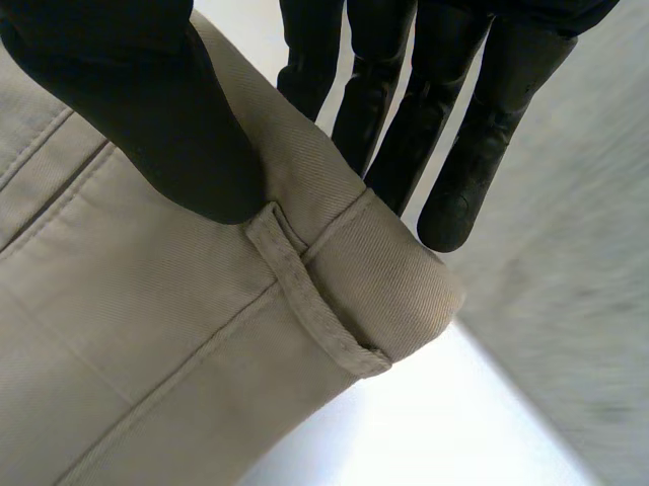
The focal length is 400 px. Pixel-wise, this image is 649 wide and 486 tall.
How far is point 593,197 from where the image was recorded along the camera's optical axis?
0.49 m

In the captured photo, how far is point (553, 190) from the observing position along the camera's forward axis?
0.52 meters

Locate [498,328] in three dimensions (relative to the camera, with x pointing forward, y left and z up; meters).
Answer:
(0.551, -0.246, -0.123)

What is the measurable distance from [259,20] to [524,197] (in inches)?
21.70

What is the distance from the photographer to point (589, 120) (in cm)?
50.3

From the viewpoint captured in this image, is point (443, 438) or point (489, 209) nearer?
point (443, 438)

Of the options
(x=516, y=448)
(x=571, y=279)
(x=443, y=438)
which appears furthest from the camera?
(x=571, y=279)

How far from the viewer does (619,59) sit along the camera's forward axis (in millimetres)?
488

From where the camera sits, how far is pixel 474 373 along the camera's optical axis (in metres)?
0.48

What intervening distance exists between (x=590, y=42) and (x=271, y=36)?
524 millimetres

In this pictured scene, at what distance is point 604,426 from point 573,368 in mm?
69

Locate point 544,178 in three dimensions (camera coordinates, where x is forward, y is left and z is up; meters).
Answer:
(0.530, -0.298, 0.082)

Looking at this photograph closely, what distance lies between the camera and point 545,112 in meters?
0.54

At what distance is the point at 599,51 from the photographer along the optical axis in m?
0.50

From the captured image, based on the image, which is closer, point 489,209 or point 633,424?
point 633,424

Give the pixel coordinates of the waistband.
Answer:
(367, 268)

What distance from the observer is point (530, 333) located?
525 mm

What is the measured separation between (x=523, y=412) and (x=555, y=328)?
113mm
